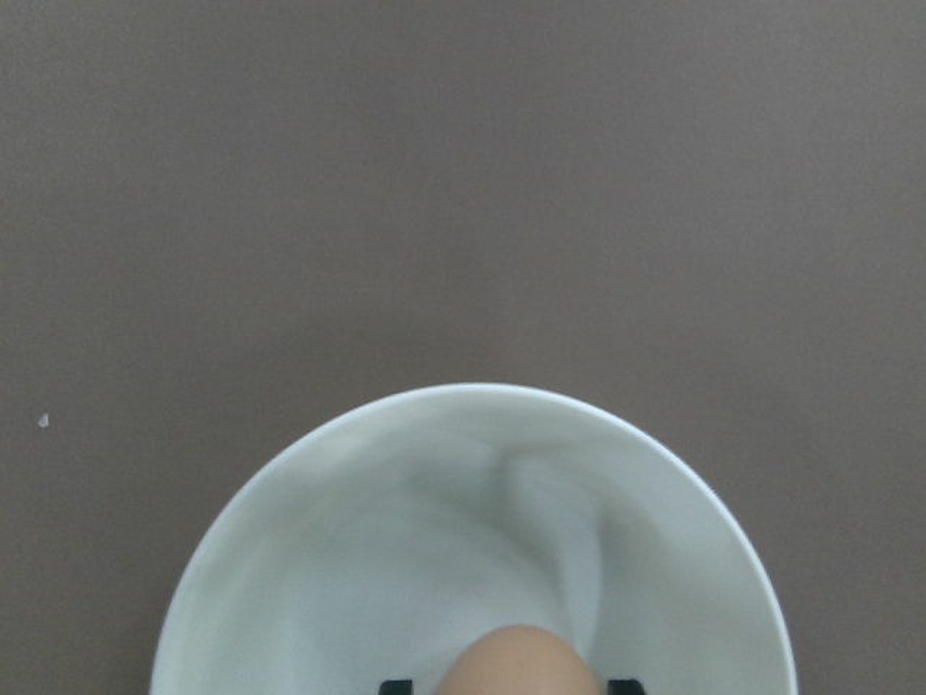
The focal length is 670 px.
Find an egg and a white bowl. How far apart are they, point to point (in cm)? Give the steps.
Egg: at (518, 659), depth ≈ 15.8 cm
White bowl: at (442, 514), depth ≈ 17.1 cm
Offset in the image plane ≈ 3.6 cm
Depth offset = 17.1 - 15.8 = 1.3 cm
Distance = sqrt(offset in the image plane^2 + depth offset^2) = sqrt(3.6^2 + 1.3^2) = 3.8 cm
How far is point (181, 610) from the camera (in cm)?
12.5
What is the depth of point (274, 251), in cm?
18.3
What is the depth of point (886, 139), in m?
0.195
